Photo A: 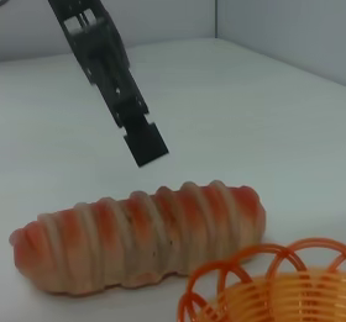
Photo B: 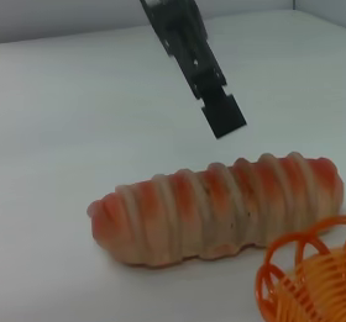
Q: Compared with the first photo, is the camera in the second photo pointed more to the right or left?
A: left
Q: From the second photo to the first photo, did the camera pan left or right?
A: right
